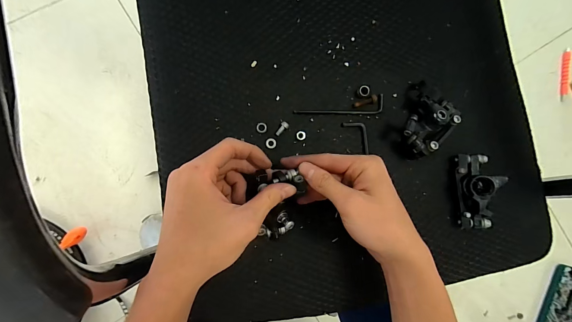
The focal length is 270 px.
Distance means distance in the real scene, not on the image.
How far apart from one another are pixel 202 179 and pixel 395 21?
0.306 meters

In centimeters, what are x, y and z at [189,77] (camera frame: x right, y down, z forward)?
(-10.8, -9.4, 30.6)

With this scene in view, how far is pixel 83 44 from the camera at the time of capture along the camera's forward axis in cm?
71.8

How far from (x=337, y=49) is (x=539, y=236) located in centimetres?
34.7

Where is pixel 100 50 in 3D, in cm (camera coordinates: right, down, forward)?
(-48.8, -29.2, 71.9)

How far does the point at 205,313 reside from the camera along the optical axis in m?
0.304

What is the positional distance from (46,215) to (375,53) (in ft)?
2.869

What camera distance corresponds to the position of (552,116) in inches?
34.14

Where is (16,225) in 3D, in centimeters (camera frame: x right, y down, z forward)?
(-10.9, 2.6, 11.1)

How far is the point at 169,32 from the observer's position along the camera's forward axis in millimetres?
308

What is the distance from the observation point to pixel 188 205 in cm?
20.2

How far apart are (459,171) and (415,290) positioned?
0.167 meters

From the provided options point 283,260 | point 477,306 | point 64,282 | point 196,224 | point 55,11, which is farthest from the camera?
point 477,306

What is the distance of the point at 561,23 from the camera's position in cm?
89.0

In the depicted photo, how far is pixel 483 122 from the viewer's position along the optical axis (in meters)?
0.334

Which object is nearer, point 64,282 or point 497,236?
point 64,282

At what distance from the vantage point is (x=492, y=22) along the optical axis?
35.4cm

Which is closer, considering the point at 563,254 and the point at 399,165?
the point at 399,165

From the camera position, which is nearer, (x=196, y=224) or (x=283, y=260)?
(x=196, y=224)

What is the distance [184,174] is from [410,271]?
0.197m

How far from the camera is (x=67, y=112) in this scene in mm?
724

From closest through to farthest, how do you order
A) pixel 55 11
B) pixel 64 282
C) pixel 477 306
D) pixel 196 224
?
pixel 64 282 → pixel 196 224 → pixel 55 11 → pixel 477 306

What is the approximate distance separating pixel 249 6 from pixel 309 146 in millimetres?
178
